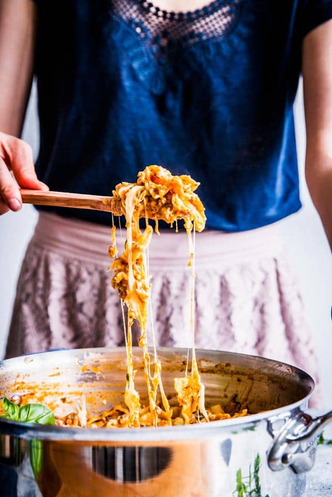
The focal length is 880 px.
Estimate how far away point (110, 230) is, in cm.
104.7
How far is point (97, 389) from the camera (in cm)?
85.5
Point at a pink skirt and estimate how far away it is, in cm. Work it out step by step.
Pixel: (223, 292)
Opposite edges: (19, 283), (300, 303)
Apparent size = sqrt((300 - 19)**2 + (303 - 283)**2) = 282 px
Real size ~ 34.2 cm
Depth = focal length * real size / apparent size = 880 * 34.2 / 282 = 106.7 cm
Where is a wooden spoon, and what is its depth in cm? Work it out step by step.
Pixel: (64, 199)
Opposite edges: (21, 194), (108, 205)
Apparent size = sqrt((108 - 21)**2 + (205 - 194)**2) = 88 px
Real size ~ 8.2 cm
Depth = focal length * real size / apparent size = 880 * 8.2 / 88 = 82.0 cm
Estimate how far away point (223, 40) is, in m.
1.025
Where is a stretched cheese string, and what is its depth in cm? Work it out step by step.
Pixel: (139, 285)
Opposite edges: (152, 165), (156, 424)
Apparent size = sqrt((156 - 152)**2 + (424 - 165)**2) = 259 px
Real size ~ 24.2 cm
Depth = focal length * real size / apparent size = 880 * 24.2 / 259 = 82.2 cm
